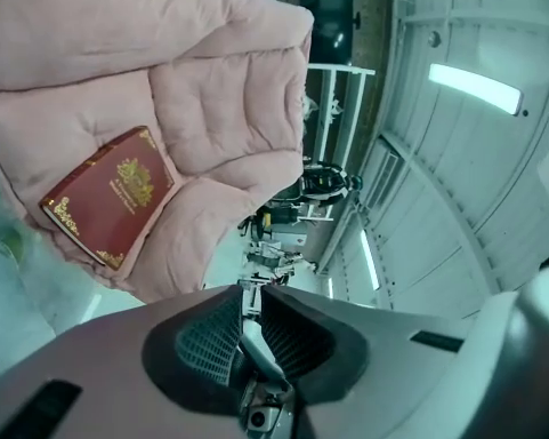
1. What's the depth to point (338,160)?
It's 2.955 m away.
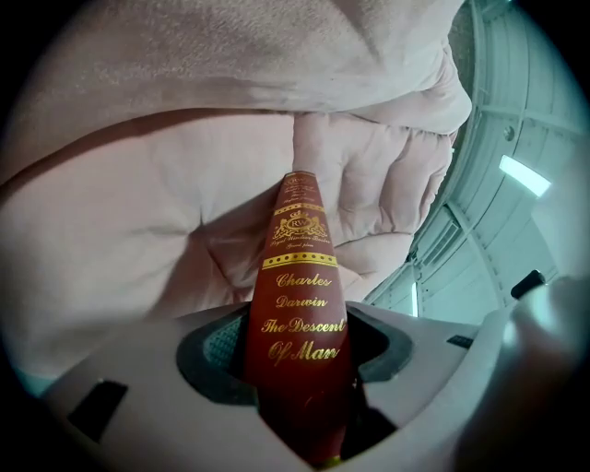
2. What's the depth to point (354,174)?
It's 0.299 m away.
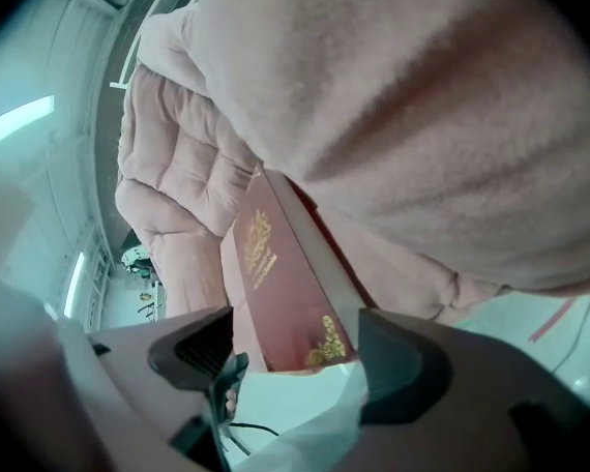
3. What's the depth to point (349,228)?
It's 0.137 m away.
